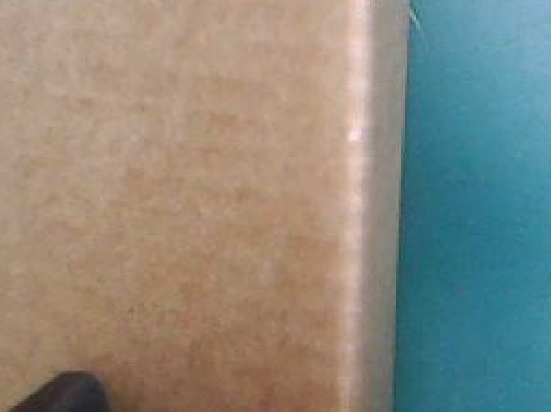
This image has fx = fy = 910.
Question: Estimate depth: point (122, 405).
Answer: 13.0 centimetres.

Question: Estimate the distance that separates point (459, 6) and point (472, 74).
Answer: 1.5 centimetres.

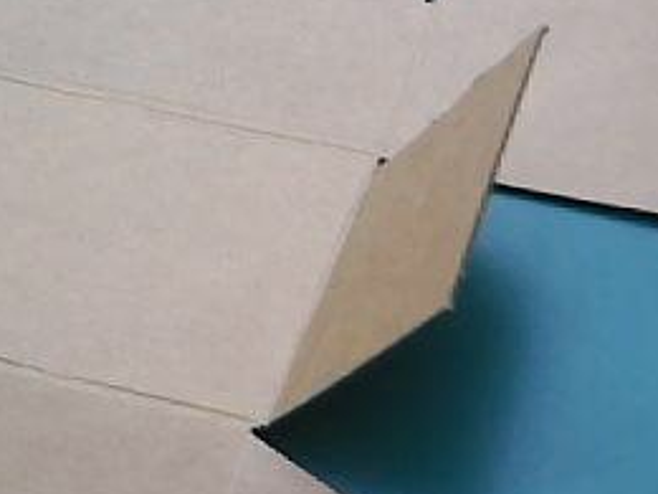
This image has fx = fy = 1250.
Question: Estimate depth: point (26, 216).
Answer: 38.4 centimetres.

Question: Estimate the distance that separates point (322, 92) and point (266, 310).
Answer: 7.7 centimetres.

